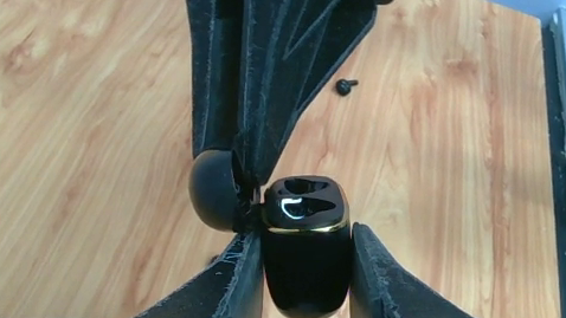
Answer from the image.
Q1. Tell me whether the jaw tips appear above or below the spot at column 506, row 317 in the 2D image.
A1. above

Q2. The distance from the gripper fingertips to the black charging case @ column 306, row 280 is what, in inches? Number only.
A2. 1.0

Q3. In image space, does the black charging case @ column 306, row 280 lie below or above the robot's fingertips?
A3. below

